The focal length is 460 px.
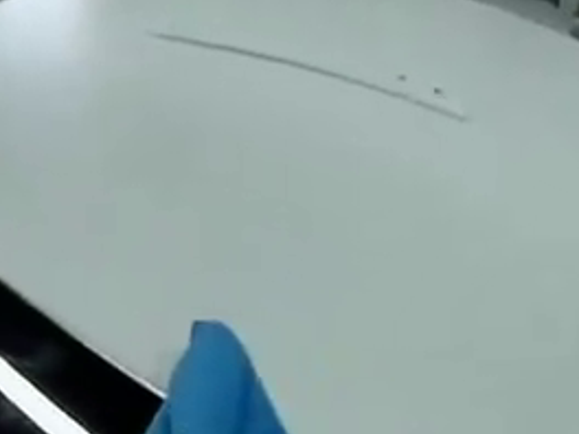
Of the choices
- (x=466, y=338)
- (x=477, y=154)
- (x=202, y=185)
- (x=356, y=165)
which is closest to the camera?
(x=466, y=338)

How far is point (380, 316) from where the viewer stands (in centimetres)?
18.3

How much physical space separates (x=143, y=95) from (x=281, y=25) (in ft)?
0.694

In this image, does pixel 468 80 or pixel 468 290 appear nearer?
pixel 468 290

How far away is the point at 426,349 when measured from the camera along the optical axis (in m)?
0.173

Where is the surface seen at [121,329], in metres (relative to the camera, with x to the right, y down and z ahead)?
(-0.063, 0.042, 0.163)

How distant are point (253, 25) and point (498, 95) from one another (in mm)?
250

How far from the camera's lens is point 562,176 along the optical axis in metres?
0.296

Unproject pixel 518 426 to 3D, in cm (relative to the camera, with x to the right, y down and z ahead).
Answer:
(9.2, 7.4, 15.0)

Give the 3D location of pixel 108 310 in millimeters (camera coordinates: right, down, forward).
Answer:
(-70, 36, 170)

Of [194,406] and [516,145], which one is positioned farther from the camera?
[516,145]

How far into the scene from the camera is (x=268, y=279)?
192mm

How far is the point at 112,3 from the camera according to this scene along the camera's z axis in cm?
53.8

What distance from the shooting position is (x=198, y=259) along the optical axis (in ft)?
0.644

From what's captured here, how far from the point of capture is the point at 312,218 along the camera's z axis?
0.225 m

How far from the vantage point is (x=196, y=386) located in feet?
0.383

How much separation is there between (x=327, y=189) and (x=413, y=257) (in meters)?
0.059

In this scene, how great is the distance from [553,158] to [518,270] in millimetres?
150

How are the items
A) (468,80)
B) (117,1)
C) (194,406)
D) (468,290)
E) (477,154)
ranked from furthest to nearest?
(117,1), (468,80), (477,154), (468,290), (194,406)

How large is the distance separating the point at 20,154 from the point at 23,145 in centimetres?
1.1

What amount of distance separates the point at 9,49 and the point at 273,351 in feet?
1.471

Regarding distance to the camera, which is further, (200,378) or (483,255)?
(483,255)

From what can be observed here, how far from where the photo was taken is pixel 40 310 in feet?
0.524
